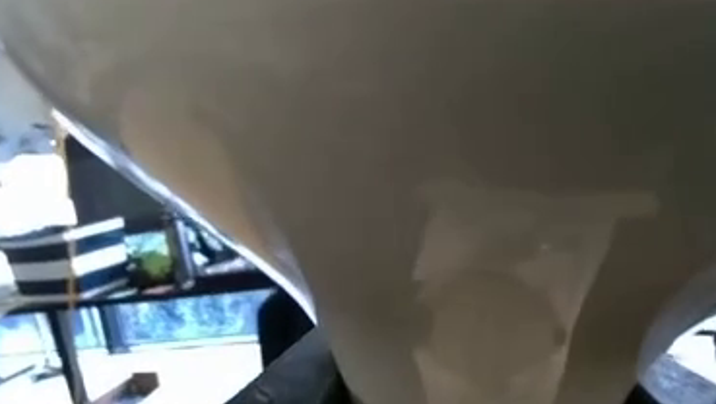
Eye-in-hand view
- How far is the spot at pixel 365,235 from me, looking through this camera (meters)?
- About 0.061 m.
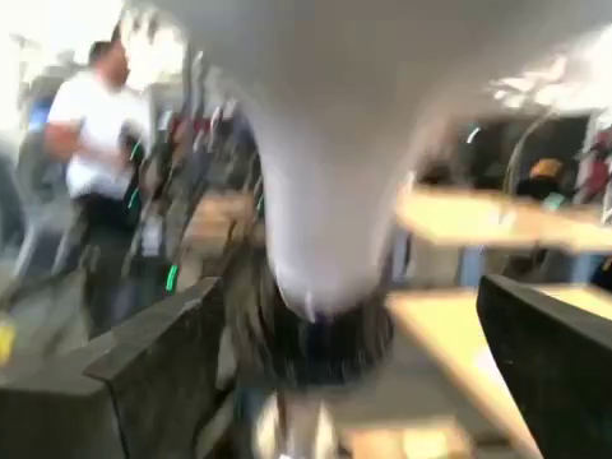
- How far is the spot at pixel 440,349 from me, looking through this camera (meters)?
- About 0.922 m.
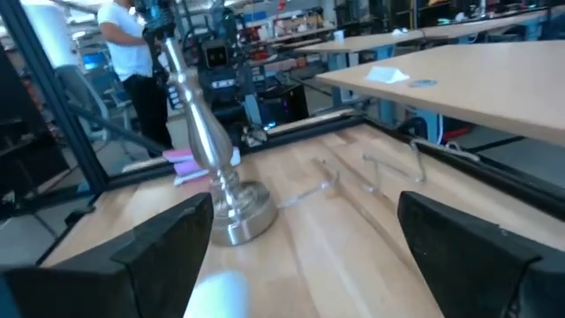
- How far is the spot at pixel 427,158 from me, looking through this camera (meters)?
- About 0.527 m.
